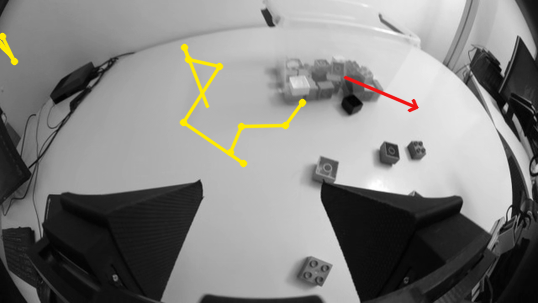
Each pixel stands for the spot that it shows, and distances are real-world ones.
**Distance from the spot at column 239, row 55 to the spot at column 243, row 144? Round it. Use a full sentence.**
A straight line from the spot at column 243, row 144 to the spot at column 239, row 55 would be 0.29 m long.

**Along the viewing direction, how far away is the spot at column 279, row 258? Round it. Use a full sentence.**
Along the camera's viewing axis, the spot at column 279, row 258 is 0.21 m out.

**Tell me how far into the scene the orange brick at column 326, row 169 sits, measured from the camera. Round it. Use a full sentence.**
From the lens, the orange brick at column 326, row 169 is about 0.27 m away.

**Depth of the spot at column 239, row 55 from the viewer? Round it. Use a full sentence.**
Along the camera's viewing axis, the spot at column 239, row 55 is 0.48 m out.

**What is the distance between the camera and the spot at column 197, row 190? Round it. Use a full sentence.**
The distance between the camera and the spot at column 197, row 190 comes out to 0.10 m.

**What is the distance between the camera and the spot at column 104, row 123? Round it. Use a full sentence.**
In camera coordinates, the spot at column 104, row 123 has a depth of 0.35 m.

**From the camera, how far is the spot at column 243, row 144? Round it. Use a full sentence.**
The distance from the camera to the spot at column 243, row 144 is 0.31 m.

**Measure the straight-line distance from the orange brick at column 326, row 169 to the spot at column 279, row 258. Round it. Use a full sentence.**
Measured point to point, the orange brick at column 326, row 169 and the spot at column 279, row 258 are 0.14 m apart.

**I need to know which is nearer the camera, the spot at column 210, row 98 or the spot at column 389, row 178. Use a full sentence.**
Weighing the spot at column 210, row 98 against the spot at column 389, row 178 for camera distance, the nearer is the spot at column 389, row 178.

